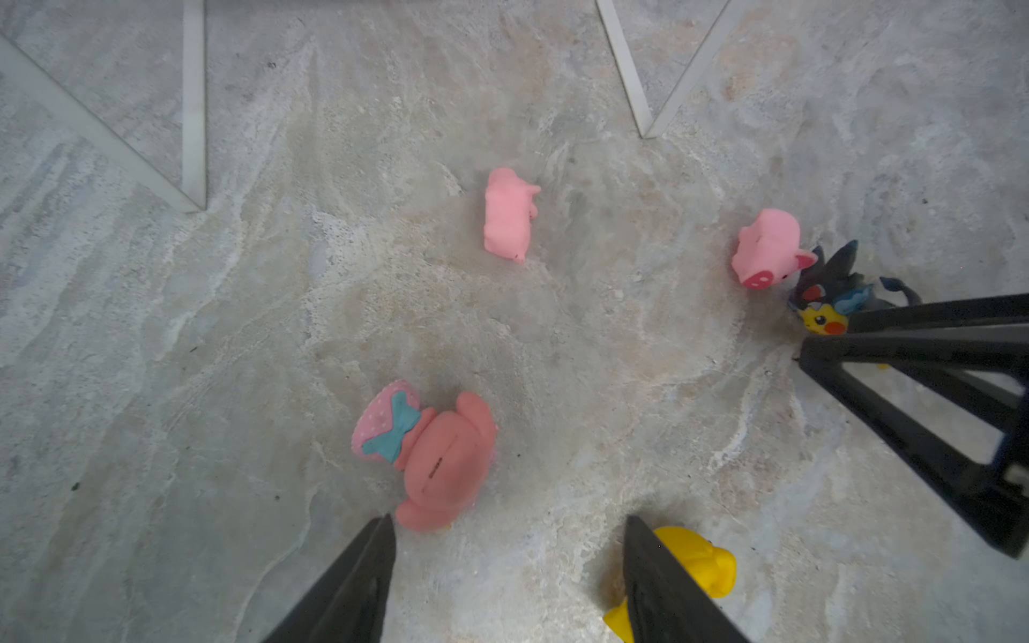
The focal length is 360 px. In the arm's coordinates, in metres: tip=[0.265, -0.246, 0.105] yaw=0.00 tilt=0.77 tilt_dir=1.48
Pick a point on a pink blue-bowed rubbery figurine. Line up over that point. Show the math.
Pink blue-bowed rubbery figurine: at (446, 461)
Spot straight below the gripper: (490, 488)
Gap right in the image ≈ -0.020 m
Gap up in the image ≈ 0.014 m
Image right, in the arm's axes = (cos(yaw), sin(yaw)) = (cos(0.00), sin(0.00)) = (1.000, 0.000)
Image up, in the arm's axes = (-sin(yaw), cos(yaw)) = (0.000, 1.000)
Move = gap right × image right + gap up × image up = -0.020 × (1.000, 0.000) + 0.014 × (0.000, 1.000) = (-0.020, 0.014) m
New position = tip + move = (0.265, -0.246) + (-0.020, 0.014) = (0.245, -0.232) m
Length of the move = √((-0.020)² + 0.014²) = 0.024 m
Already lined up (within 0.02 m)? 0.024 ≥ 0.02, so no
